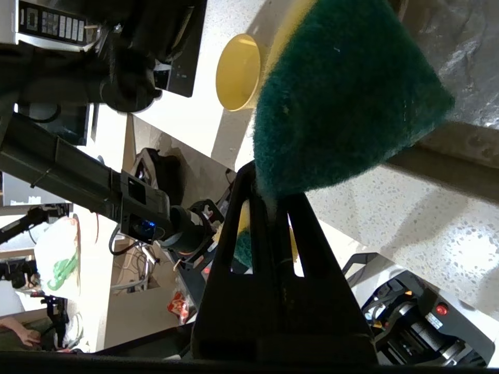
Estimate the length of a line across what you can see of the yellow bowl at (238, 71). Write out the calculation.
Real size ≈ 12.5 cm
Opposite edges: (234, 110), (243, 34)
Size in the image = sqrt((243 - 234)^2 + (110 - 34)^2) = 77 px
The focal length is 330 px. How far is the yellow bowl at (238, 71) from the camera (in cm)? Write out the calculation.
Depth = focal length * real size / size in the image = 330 * 12.5 / 77 = 53.6 cm
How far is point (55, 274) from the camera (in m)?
1.553
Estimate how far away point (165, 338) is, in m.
0.329
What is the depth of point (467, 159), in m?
0.500
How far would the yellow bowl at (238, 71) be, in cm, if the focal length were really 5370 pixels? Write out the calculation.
Depth = focal length * real size / size in the image = 5370 * 12.5 / 77 = 871.8 cm
